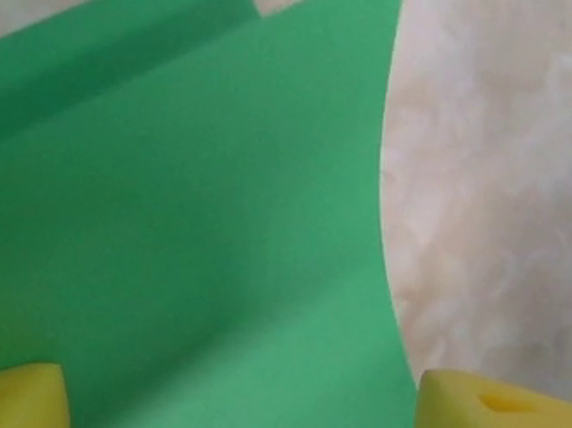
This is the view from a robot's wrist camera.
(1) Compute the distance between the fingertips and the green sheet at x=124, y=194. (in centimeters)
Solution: 3.5 centimeters
